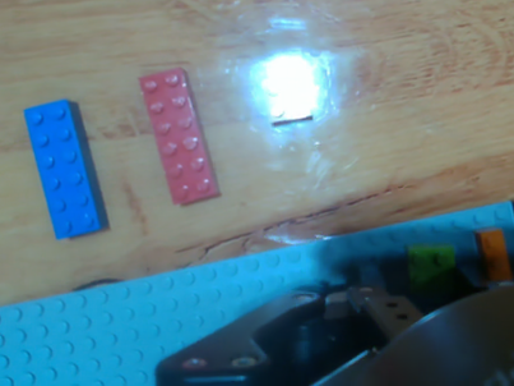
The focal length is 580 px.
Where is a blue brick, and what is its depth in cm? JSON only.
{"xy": [54, 118], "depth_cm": 20.7}
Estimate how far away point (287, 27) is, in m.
0.22
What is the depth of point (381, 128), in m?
0.22
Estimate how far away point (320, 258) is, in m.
0.21
